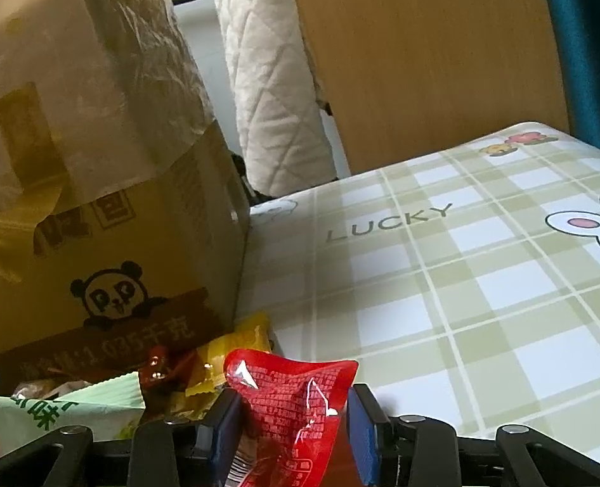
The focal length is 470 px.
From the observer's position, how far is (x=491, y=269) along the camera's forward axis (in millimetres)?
244

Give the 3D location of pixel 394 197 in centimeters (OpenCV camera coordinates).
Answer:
(7.6, -3.8, 37.8)

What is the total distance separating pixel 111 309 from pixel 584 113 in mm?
503

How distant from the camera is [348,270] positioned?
296 mm

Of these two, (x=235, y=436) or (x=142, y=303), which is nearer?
(x=235, y=436)

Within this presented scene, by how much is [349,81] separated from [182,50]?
0.309 meters

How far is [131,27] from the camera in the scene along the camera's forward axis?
0.760ft

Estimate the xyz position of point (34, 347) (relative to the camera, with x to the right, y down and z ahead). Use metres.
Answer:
(-0.171, 0.064, 0.265)

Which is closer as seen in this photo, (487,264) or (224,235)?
(487,264)

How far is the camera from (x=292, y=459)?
12.0 centimetres

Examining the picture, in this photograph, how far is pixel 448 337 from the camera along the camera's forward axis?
0.209 metres

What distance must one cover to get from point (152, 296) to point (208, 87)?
52.49 inches

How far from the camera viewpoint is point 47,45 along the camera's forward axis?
7.66 inches

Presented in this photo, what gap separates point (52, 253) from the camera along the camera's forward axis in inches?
9.40

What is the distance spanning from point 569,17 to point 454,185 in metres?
0.258

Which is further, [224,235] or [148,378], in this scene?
[224,235]

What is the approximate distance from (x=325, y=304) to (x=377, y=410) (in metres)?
0.162

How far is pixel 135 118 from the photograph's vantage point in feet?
0.715

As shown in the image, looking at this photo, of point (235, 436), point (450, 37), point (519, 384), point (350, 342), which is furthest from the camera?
point (450, 37)

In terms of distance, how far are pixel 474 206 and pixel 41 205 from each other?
0.896ft

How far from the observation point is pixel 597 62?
403mm

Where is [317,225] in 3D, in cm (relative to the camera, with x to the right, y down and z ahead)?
(1.4, -1.5, 38.0)

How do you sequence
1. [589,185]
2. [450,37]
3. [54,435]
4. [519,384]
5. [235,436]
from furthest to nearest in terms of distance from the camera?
[450,37] > [589,185] > [519,384] > [235,436] > [54,435]
